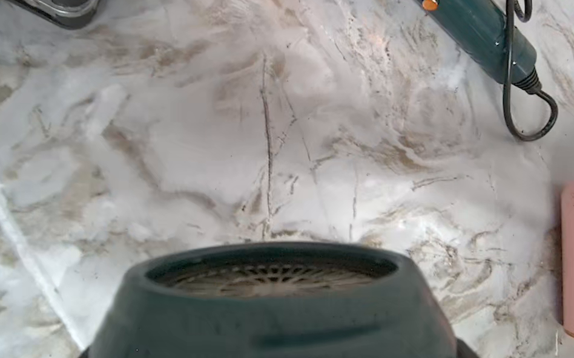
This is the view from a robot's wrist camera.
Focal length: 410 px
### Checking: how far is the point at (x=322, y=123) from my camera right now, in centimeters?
That's 26.1cm.

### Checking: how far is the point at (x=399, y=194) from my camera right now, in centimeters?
That's 28.4cm.

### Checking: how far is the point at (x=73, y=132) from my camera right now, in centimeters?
That's 20.3cm.

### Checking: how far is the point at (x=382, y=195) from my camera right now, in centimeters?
That's 27.8cm.

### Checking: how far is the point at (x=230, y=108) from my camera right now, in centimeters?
That's 23.6cm.

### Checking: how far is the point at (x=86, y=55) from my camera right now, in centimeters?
That's 20.5cm.

